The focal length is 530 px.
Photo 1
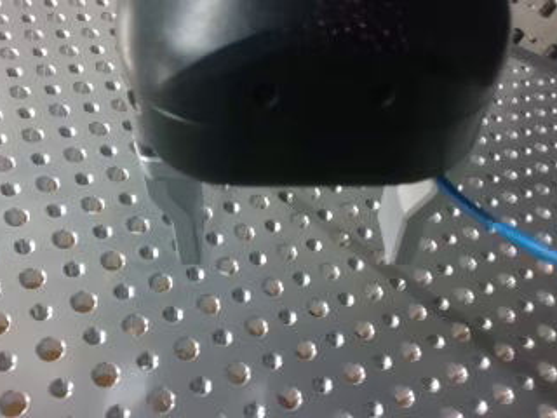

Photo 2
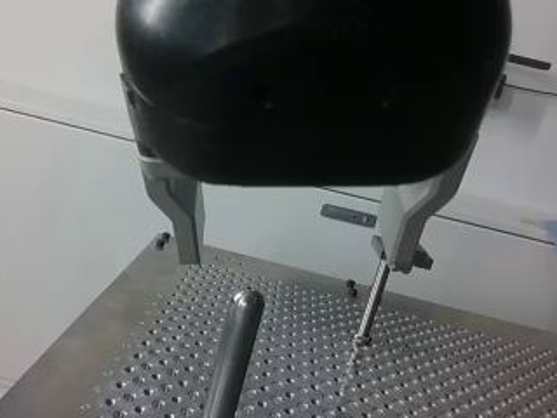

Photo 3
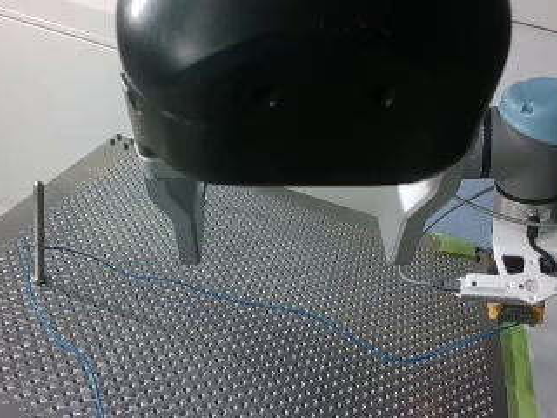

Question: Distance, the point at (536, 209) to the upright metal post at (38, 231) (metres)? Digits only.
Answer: 0.596

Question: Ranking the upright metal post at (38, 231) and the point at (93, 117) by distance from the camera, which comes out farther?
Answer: point at (93, 117)

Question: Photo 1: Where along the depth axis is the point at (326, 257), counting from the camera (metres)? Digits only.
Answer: 0.232

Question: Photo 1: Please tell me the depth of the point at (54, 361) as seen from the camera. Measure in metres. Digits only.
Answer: 0.170

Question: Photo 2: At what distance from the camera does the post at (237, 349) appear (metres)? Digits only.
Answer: 0.176

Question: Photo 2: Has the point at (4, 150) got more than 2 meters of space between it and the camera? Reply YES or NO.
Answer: NO

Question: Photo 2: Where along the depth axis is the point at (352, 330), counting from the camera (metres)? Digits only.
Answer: 0.543

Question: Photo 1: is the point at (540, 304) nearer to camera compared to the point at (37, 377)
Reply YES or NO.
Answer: NO

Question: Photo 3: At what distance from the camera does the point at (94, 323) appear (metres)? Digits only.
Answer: 0.673

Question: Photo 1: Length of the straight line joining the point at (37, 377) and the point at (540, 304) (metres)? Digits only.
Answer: 0.217

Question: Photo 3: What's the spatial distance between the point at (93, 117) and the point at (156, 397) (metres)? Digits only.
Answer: 1.253

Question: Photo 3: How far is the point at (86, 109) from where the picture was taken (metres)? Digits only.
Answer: 1.648

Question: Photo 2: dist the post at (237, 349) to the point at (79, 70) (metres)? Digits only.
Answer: 1.277

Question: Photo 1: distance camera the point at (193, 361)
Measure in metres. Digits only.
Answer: 0.184

